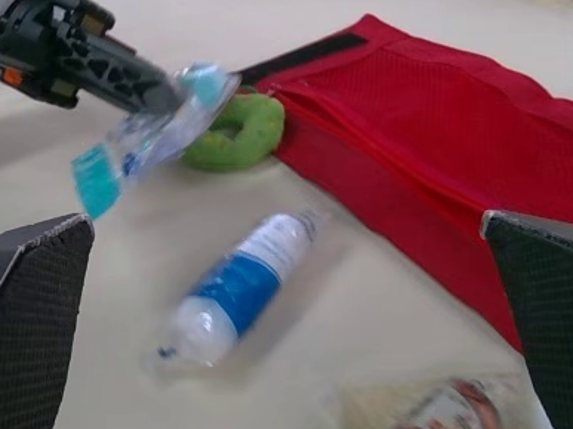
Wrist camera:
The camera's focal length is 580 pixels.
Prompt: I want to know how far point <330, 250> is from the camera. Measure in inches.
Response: 12.1

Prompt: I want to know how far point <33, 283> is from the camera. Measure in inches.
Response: 2.8

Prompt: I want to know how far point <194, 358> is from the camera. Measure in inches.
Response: 9.8

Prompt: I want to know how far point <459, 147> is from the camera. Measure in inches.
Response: 13.7

